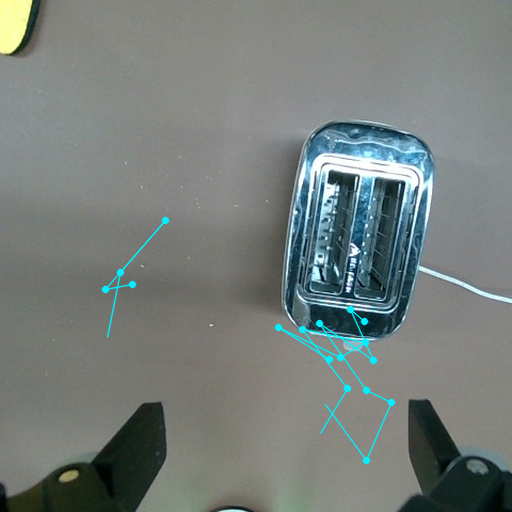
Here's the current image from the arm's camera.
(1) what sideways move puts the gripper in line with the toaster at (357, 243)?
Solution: About 6.3 centimetres right, I think.
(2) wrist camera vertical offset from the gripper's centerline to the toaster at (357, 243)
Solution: 3.9 centimetres up in the tool frame.
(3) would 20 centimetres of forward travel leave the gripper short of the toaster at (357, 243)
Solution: yep
